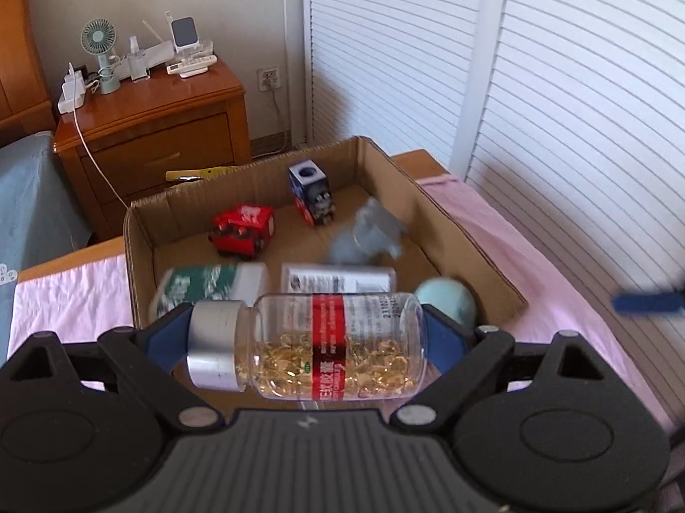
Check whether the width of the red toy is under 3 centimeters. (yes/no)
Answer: no
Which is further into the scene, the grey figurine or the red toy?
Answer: the red toy
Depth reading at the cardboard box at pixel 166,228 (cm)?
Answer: around 34.2 centimeters
